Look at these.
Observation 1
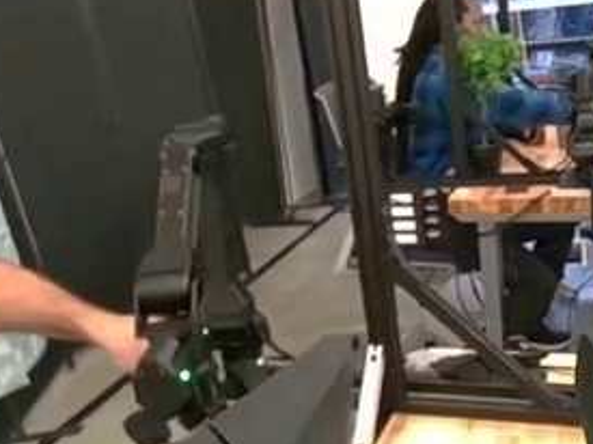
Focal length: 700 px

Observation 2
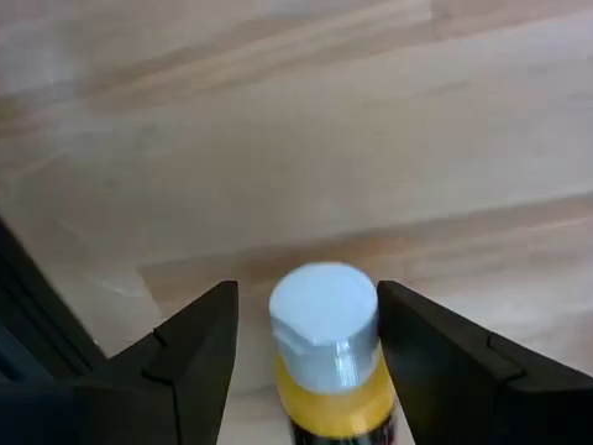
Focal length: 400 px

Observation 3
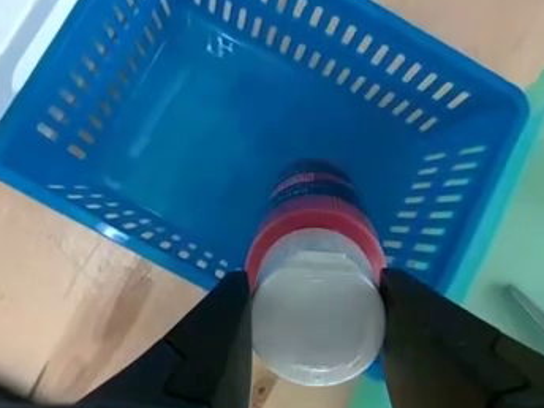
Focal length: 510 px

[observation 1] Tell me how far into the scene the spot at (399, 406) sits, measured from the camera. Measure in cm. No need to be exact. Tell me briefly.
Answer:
It's roughly 96 centimeters from the lens.
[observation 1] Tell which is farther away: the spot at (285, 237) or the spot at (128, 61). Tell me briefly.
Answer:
Probably the spot at (285, 237).
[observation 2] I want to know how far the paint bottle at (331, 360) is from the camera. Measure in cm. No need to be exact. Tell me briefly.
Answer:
Roughly 9 centimeters from the viewpoint.
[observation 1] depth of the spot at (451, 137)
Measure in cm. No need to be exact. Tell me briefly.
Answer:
That's 201 centimeters.
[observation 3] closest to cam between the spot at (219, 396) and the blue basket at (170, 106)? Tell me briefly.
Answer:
The spot at (219, 396) is closer to the camera.
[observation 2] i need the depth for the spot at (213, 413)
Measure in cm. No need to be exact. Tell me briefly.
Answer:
Estimated at 8 centimeters.
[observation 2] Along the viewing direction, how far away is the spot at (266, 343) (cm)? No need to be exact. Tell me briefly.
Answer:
Approximately 13 centimeters.
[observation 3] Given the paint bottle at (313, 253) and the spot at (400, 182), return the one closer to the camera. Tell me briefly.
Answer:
I'd say the paint bottle at (313, 253).
